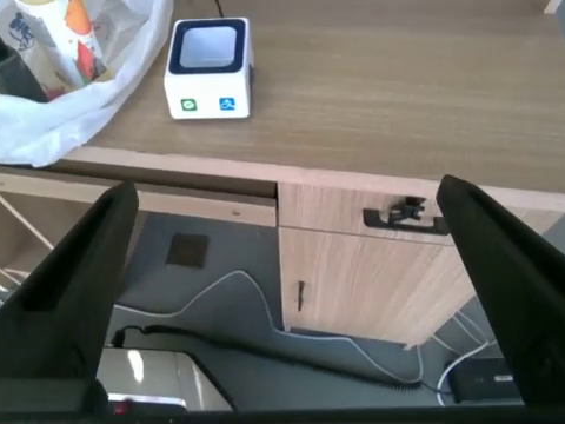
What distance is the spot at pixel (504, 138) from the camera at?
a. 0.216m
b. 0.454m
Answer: b
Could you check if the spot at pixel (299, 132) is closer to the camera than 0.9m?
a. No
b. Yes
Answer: b
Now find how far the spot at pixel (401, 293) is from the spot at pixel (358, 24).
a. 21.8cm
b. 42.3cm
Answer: b
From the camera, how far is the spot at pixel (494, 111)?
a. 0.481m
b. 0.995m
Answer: a
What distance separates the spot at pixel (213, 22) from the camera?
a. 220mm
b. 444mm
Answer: b
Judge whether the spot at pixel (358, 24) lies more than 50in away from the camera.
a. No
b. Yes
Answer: a
